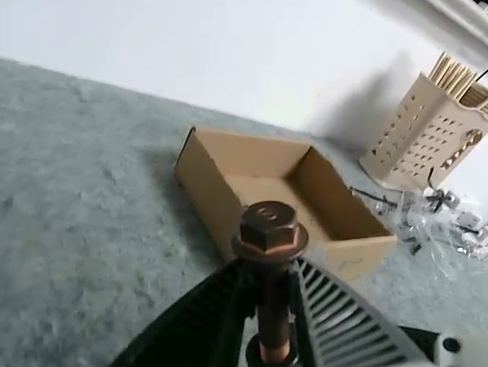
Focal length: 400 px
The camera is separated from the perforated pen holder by 55 cm.
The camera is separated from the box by 47 cm.
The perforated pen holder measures 13 cm across.
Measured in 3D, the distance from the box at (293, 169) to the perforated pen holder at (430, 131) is 22 cm.
